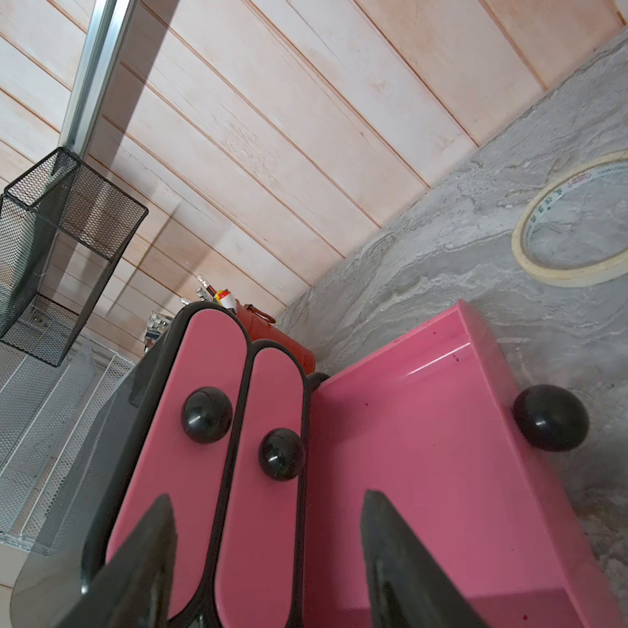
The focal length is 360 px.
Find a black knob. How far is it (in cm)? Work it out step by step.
Location: (208, 405)
Edges: (182, 415), (232, 415)
Apparent size = 232 - 182 = 50 px
Physical size ≈ 2.9 cm
Depth = focal length * physical size / apparent size = 360 * 2.9 / 50 = 20.9 cm
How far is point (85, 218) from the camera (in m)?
0.56
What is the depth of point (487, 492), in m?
0.21
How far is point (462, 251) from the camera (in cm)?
33.3
